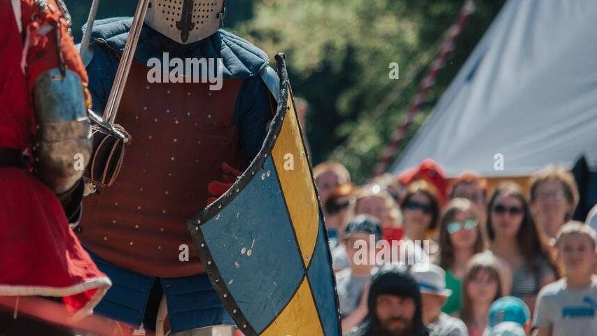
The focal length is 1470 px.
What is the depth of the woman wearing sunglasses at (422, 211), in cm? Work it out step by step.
Opposite edges: (420, 180), (420, 241)
True span ~ 32.4 cm
Span in the image = 241 - 180 = 61 px
Distance from the camera = focal length * true span / span in the image = 1470 * 32.4 / 61 = 780.8 cm
